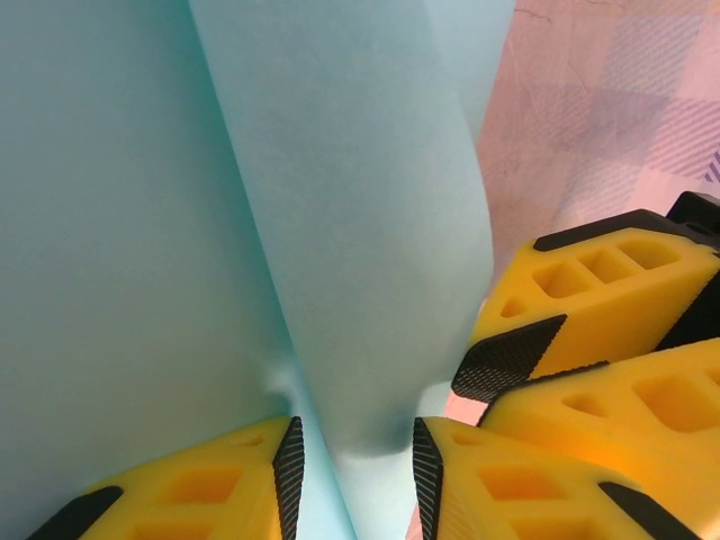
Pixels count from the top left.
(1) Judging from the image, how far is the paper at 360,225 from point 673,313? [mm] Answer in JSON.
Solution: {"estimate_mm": 80}
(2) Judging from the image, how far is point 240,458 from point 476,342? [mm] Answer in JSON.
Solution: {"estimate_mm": 49}
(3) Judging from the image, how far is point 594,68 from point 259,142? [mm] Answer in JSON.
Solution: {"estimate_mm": 130}
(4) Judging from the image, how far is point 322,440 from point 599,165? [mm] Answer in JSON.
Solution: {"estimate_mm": 161}
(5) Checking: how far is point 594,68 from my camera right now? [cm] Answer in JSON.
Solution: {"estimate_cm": 14.1}
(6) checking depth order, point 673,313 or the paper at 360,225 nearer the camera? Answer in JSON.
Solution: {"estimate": "paper at 360,225"}
